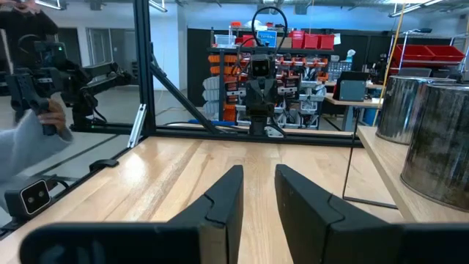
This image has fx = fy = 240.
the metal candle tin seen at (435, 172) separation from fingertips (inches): 6.2
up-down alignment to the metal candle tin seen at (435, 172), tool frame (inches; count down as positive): 1.4
